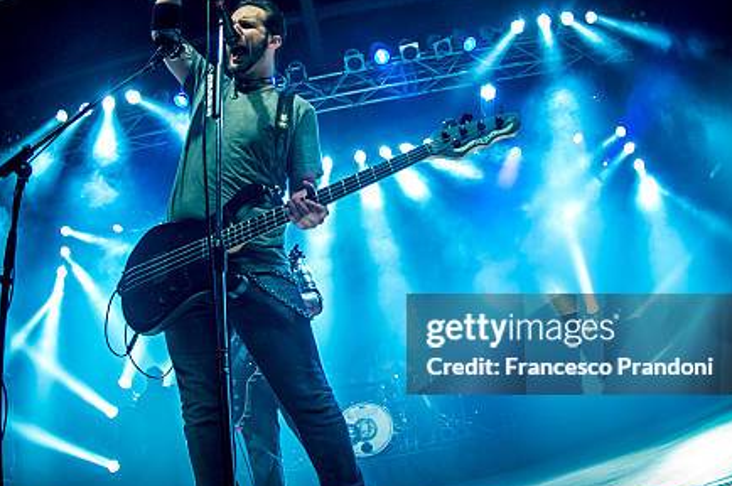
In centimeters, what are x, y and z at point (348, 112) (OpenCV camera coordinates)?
(-28, -199, 1034)

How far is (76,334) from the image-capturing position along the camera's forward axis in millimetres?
10306

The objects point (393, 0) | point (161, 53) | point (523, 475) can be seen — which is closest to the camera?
point (161, 53)

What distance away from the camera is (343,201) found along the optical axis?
1142 cm

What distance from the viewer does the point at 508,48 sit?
8547mm

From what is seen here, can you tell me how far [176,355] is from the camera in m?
2.93

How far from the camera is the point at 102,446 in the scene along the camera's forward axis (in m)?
9.02

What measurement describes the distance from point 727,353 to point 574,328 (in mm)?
1762

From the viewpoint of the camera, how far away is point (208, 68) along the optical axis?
2555mm

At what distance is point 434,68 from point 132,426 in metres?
5.87

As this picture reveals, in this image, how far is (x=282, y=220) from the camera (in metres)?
3.12

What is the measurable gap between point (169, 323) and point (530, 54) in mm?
6907

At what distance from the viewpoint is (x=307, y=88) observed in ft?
28.9

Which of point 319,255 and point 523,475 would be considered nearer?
point 523,475

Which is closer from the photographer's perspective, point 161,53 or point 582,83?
point 161,53

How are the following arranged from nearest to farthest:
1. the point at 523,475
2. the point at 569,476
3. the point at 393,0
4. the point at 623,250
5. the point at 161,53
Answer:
the point at 161,53 → the point at 569,476 → the point at 523,475 → the point at 393,0 → the point at 623,250

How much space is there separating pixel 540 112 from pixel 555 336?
333 cm

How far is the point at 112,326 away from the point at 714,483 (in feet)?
30.1

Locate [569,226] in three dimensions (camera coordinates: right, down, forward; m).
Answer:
(3.16, -0.25, 10.93)

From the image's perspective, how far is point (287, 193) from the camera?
135 inches

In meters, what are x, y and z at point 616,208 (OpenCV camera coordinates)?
(3.78, -0.53, 10.67)

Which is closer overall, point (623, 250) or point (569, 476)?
point (569, 476)

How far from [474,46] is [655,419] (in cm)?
499
